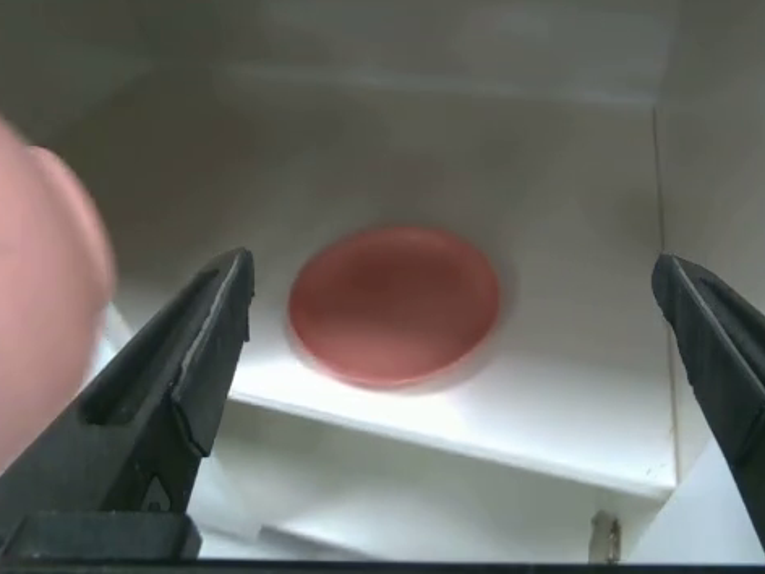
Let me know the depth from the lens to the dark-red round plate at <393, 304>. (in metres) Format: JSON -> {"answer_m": 0.43}
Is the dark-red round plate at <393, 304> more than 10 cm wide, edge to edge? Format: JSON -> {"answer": true}
